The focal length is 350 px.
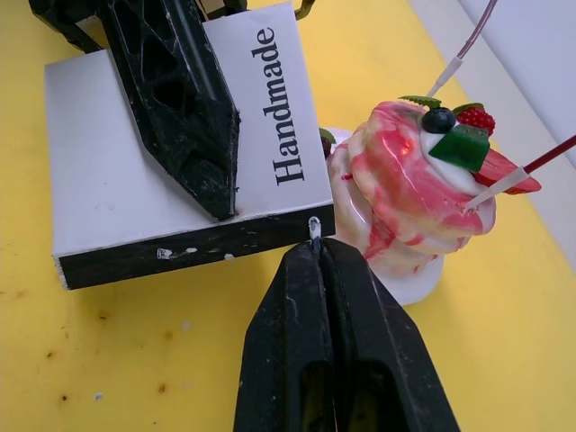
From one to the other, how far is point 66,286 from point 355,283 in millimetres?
88

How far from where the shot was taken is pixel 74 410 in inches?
4.49

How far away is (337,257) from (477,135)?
0.375 ft

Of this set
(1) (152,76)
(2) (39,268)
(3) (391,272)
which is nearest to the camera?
(1) (152,76)

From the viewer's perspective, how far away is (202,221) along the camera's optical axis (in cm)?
10.2

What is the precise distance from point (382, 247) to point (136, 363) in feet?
0.406

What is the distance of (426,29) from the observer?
0.480m

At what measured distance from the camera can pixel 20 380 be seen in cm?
11.1

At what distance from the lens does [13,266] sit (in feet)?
0.404

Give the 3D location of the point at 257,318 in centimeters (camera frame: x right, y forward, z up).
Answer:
(-0.6, 6.9, -2.0)

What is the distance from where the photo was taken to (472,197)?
0.165m

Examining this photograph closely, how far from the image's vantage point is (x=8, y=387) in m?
0.109

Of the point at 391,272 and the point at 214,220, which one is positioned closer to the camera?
the point at 214,220

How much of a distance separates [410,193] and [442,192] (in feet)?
0.048

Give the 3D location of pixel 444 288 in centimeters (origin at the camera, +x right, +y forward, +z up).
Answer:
(10.3, 23.3, -5.0)

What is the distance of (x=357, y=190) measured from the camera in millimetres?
182

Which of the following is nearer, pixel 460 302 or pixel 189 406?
pixel 189 406

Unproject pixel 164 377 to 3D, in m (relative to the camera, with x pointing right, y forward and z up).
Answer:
(-0.047, 0.131, -0.061)

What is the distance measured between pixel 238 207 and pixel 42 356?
8.5 centimetres

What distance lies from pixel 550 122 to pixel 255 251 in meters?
0.638

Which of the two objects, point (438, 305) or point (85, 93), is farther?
point (438, 305)

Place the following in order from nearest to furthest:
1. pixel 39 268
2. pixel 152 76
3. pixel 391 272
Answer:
pixel 152 76, pixel 39 268, pixel 391 272

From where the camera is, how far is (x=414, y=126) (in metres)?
0.174
